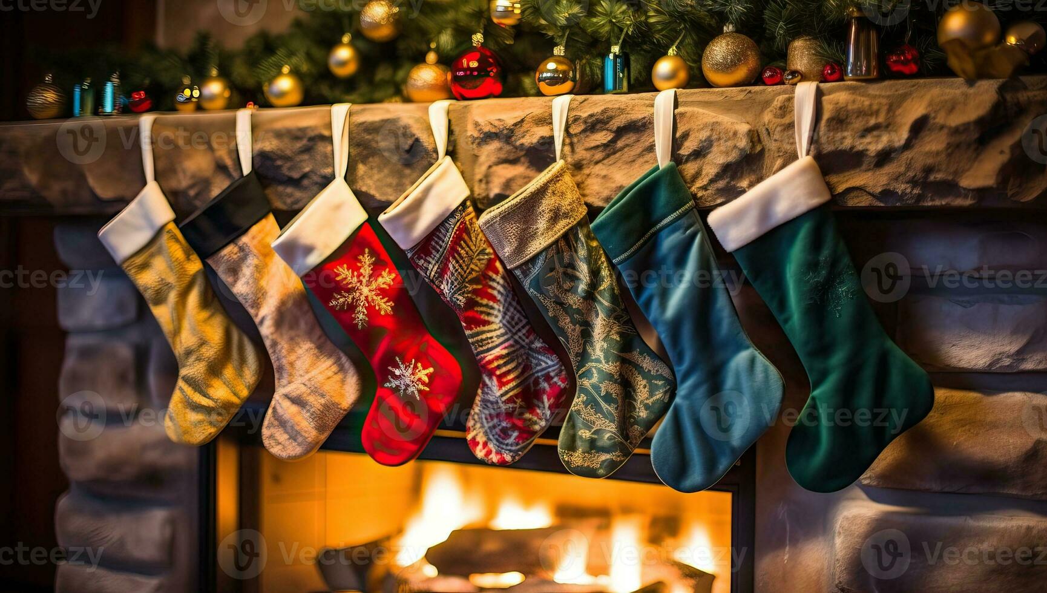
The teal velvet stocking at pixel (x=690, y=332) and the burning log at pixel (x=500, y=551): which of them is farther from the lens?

the burning log

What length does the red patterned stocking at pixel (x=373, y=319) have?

0.47m

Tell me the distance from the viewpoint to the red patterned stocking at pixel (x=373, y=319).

1.39m

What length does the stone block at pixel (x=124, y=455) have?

0.21m

